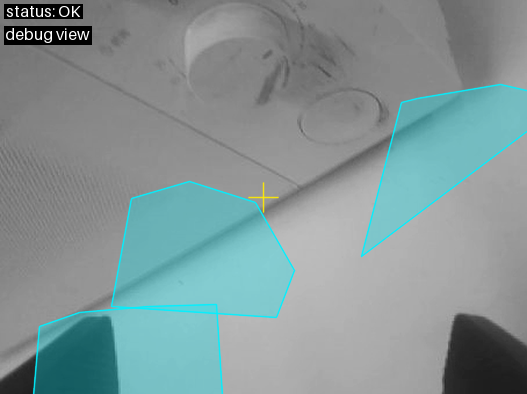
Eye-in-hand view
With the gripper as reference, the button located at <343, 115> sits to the right.
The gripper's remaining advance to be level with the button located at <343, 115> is 146 millimeters.
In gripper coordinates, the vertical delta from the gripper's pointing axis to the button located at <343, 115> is 21 millimeters up.
